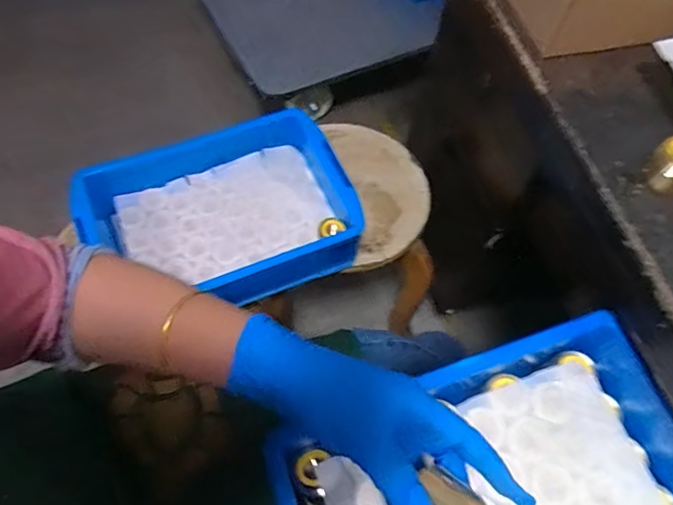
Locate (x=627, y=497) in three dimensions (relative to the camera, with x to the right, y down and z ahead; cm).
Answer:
(25.4, 21.4, 43.5)

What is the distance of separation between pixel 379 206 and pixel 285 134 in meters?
0.189

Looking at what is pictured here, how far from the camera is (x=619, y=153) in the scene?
46.0cm

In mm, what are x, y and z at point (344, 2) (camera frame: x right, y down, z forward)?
(24, -720, 1434)

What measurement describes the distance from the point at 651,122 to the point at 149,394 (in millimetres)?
555

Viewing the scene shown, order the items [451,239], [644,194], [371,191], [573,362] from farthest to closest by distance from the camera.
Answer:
[451,239]
[371,191]
[573,362]
[644,194]

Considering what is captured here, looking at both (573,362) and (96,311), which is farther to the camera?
(573,362)

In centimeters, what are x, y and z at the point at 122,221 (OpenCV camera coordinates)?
(-31.0, -4.5, 72.0)

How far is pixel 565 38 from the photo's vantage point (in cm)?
49.2

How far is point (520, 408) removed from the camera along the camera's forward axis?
1.542 feet

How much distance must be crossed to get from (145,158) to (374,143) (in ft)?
1.239

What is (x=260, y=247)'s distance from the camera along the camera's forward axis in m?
0.721

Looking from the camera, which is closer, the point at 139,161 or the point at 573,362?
the point at 573,362

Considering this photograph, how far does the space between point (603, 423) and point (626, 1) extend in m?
0.397

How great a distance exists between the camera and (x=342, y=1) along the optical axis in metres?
1.430

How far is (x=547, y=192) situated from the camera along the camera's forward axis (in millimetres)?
746

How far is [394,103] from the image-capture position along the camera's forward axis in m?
1.371

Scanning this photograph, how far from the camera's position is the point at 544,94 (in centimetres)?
49.5

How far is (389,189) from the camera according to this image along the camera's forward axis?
32.40 inches

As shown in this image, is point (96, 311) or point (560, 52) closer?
point (96, 311)

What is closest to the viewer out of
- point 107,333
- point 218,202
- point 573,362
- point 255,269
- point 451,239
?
point 107,333

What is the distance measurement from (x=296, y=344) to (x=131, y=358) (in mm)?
125

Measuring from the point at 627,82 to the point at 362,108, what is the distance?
38.27 inches
